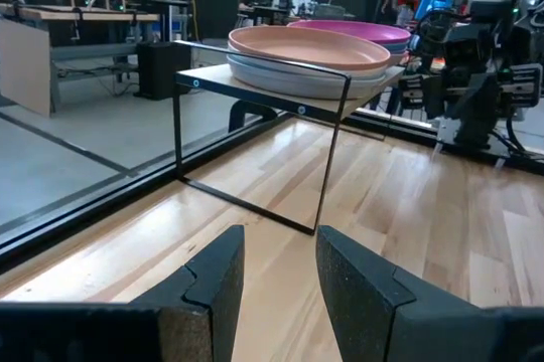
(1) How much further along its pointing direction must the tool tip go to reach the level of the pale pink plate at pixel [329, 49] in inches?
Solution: 14.7 inches
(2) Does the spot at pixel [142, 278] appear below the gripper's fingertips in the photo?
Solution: yes
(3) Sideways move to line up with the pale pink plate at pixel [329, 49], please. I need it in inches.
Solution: right by 3.5 inches
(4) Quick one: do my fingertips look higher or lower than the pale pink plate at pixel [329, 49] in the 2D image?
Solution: lower
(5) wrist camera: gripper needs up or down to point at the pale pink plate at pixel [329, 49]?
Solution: up
